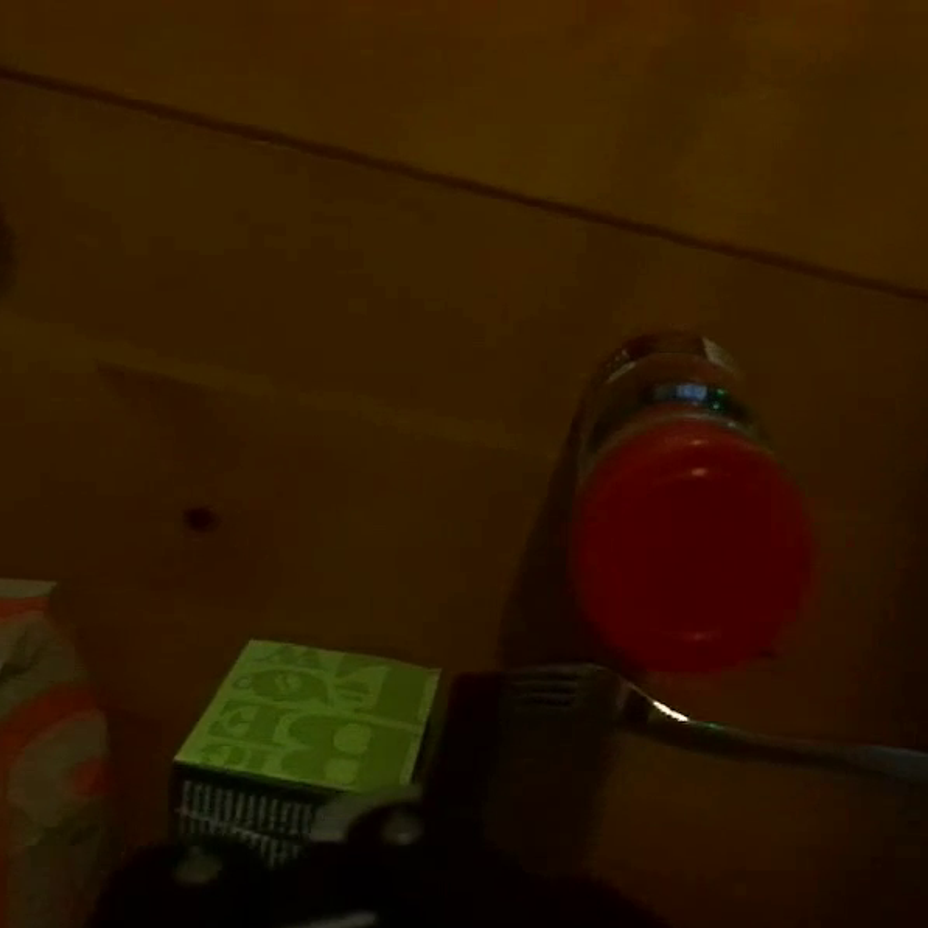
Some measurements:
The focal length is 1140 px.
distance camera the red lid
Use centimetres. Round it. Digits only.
23

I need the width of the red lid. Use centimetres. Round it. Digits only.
5

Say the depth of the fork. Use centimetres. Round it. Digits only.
41

